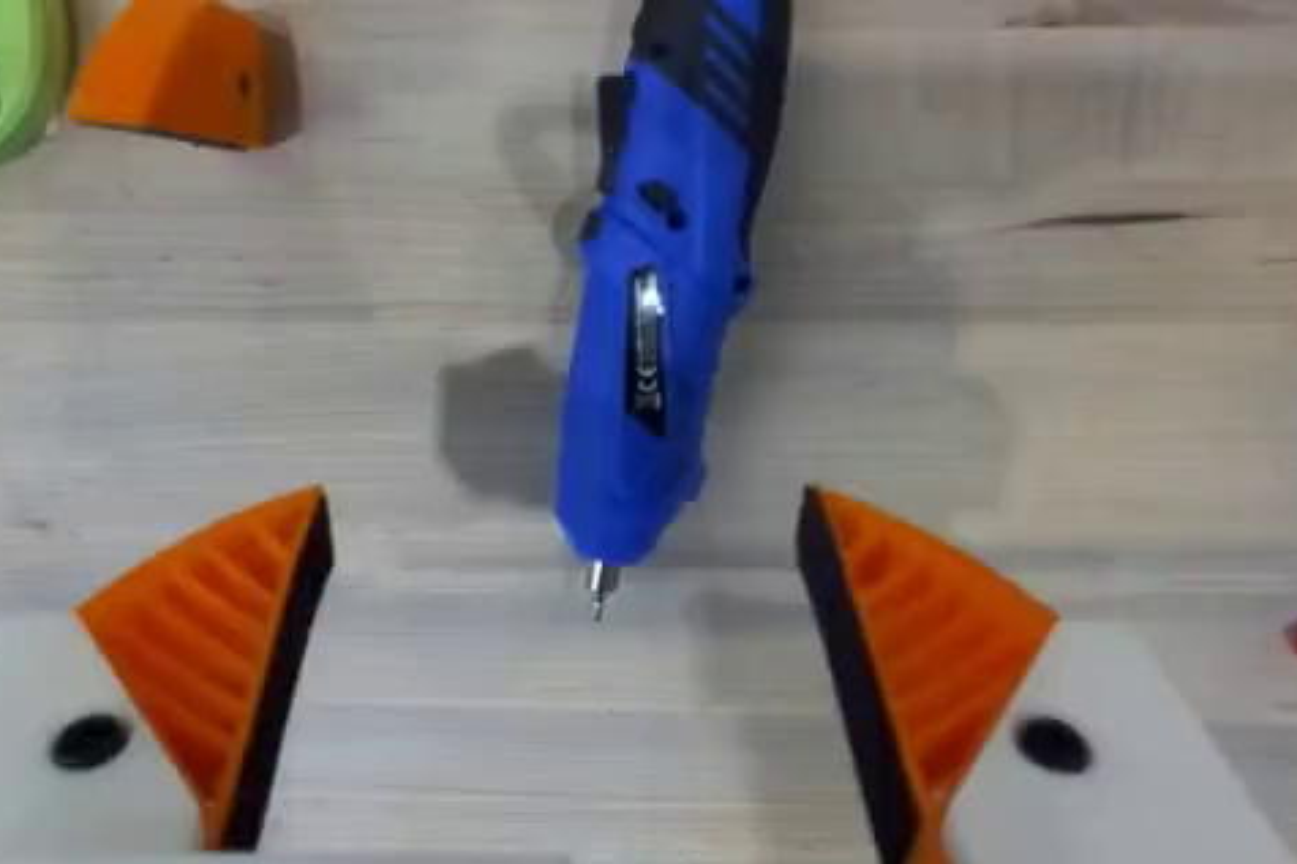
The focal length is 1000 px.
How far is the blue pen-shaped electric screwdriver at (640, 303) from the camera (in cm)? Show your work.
Physical size: about 4.7 cm
Edges: (585, 297), (737, 314)
Apparent size = sqrt((737 - 585)^2 + (314 - 297)^2) = 153 px
Distance from the camera = focal length * physical size / apparent size = 1000 * 4.7 / 153 = 30.7 cm
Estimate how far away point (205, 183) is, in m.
0.335
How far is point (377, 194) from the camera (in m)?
0.333
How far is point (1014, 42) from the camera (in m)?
0.311
